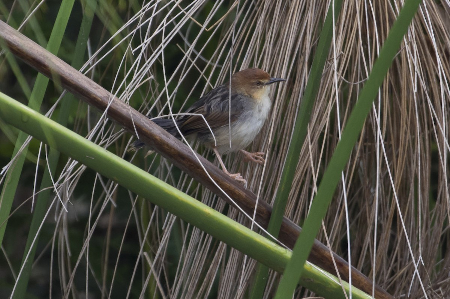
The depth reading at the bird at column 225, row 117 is 467 millimeters.
